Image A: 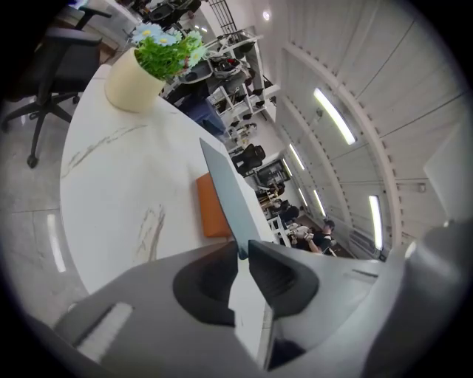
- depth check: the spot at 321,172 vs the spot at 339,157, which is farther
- the spot at 321,172
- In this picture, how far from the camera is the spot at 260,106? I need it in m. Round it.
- about 2.5 m
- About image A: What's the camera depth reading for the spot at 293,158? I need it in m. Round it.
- about 4.6 m
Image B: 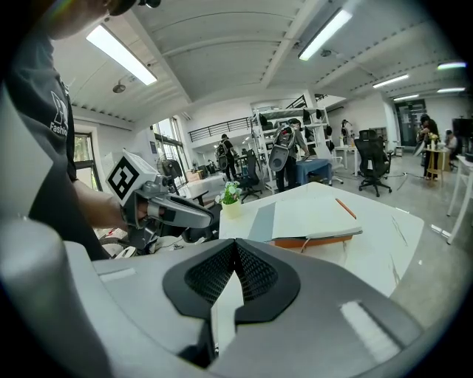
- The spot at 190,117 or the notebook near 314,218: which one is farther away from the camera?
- the spot at 190,117
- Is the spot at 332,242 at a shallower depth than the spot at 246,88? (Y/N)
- Y
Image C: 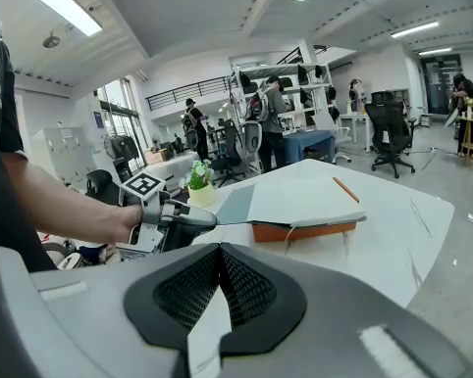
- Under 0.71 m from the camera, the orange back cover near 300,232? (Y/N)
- Y
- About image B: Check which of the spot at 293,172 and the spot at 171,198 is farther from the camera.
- the spot at 293,172
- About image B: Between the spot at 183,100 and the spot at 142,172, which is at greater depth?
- the spot at 183,100
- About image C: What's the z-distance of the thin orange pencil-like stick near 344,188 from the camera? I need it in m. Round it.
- about 0.3 m
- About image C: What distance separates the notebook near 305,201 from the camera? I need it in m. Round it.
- about 0.3 m
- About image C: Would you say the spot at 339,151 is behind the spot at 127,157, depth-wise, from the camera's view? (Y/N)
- N
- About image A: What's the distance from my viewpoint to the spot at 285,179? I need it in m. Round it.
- about 4.7 m
